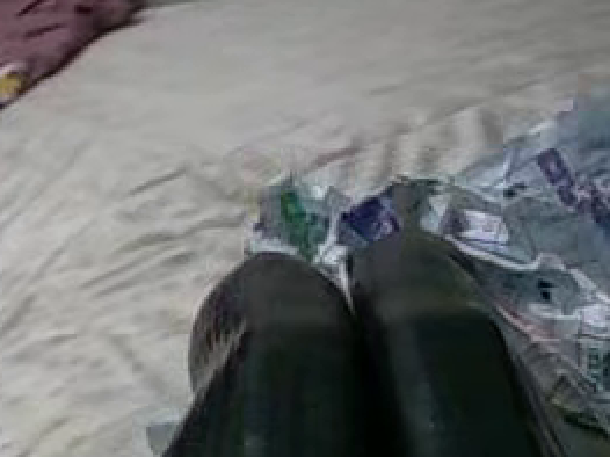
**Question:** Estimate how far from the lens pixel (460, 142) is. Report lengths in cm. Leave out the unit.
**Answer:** 65.5

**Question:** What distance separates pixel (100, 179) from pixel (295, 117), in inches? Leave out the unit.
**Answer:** 6.7

